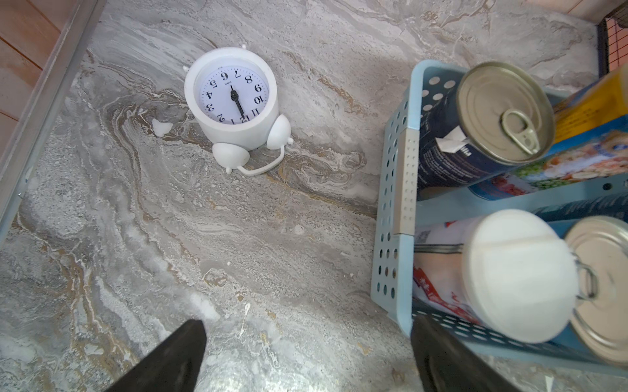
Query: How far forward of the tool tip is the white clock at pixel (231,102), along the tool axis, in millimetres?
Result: 175 mm
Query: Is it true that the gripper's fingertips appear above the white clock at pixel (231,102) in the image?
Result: no
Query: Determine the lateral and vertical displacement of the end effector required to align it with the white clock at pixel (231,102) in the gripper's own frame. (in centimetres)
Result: left 7.7 cm; up 7.1 cm
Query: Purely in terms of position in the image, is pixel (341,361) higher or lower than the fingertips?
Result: lower
